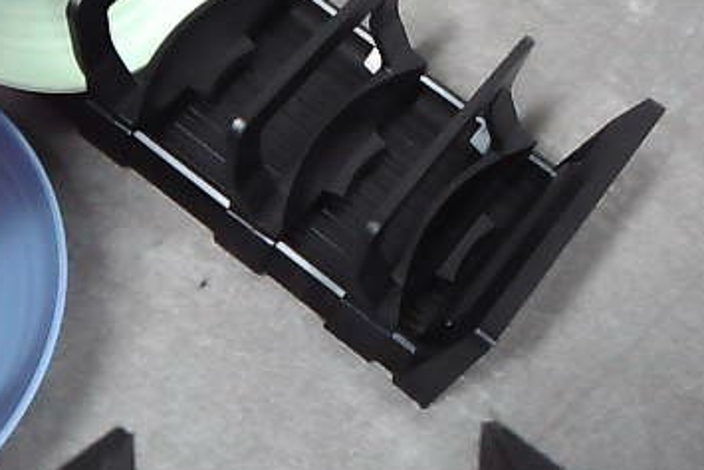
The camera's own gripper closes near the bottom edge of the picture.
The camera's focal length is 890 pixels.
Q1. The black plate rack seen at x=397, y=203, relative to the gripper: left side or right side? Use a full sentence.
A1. Measured against the claw, the black plate rack seen at x=397, y=203 lies right.

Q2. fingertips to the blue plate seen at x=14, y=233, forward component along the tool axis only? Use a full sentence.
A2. In the pointing direction, the distance still to close between the jaws and the blue plate is 7.9 in.

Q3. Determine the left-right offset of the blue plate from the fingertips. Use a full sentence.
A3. I need to move sideways to line up with the blue plate, and the move is 4.2 in left.

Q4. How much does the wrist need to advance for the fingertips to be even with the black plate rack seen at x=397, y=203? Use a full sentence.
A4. Looking down the gripper's axis, the fingertips are behind the black plate rack seen at x=397, y=203 by 6.6 in.

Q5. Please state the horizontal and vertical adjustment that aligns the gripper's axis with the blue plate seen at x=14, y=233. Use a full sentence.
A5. It's 4.2 in left and 1.7 in down in the gripper's frame.

